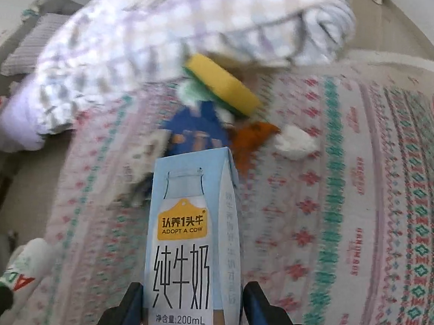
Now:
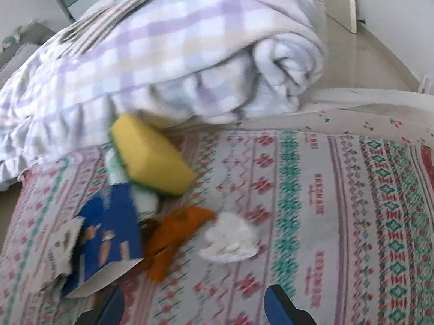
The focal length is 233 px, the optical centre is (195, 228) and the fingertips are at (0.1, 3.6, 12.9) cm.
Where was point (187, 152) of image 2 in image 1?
[249, 87]
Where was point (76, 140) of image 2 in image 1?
[149, 75]
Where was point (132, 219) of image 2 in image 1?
[219, 125]
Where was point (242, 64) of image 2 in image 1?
[295, 24]
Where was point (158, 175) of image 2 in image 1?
[237, 96]
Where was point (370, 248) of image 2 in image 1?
[396, 160]
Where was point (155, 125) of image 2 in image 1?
[222, 65]
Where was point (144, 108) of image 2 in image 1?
[214, 51]
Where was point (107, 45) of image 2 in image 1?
[178, 1]
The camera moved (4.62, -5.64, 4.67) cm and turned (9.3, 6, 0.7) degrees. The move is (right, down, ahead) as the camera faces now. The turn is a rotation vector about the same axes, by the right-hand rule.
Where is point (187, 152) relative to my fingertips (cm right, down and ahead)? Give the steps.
In image 1: (249, 87)
Lens distortion: too large to triangulate
Depth by eye ~ 23.4 cm
Right of the camera ~ -0.8 cm
Down from the camera ~ -8.0 cm
From the fingertips = (right, down, depth) - fingertips = (-0.8, -8.0, 23.4) - (0.1, 3.6, 12.9) = (-0.9, -11.6, 10.5) cm
Between the fingers? no
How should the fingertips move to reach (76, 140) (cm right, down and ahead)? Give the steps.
In image 1: (149, 75)
Lens distortion: too large to triangulate
Depth by eye ~ 23.4 cm
Right of the camera ~ -14.1 cm
Down from the camera ~ -10.5 cm
From the fingertips = (right, down, depth) - fingertips = (-14.1, -10.5, 23.4) - (0.1, 3.6, 12.9) = (-14.2, -14.1, 10.5) cm
Between the fingers? no
